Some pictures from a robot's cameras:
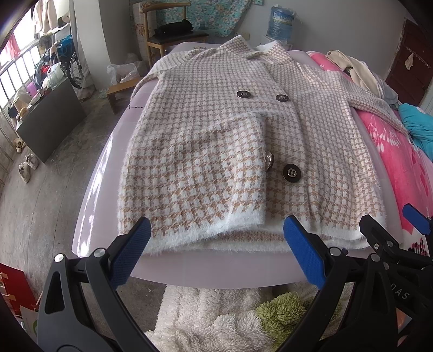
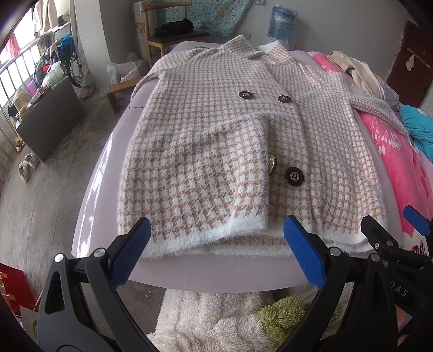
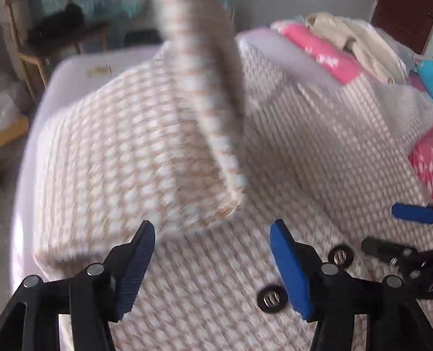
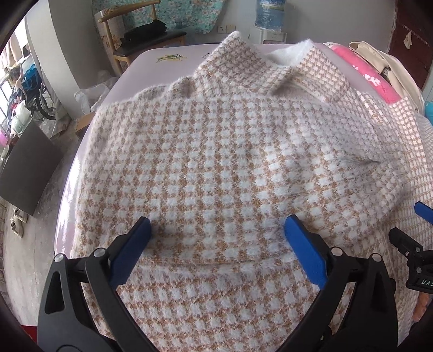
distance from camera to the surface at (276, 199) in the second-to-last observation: 0.233 m
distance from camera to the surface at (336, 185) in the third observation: 0.258 m
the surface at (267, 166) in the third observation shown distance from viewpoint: 0.256 m
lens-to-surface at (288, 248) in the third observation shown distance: 0.093 m
